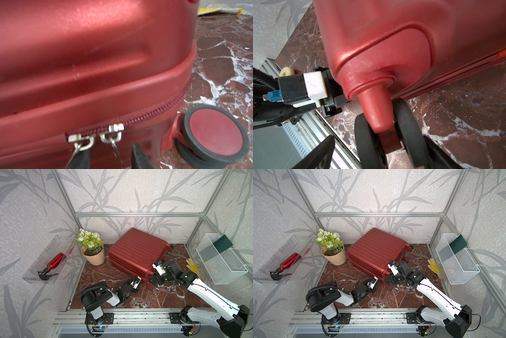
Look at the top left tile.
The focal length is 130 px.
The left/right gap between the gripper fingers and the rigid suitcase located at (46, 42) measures 2.7cm to the left.
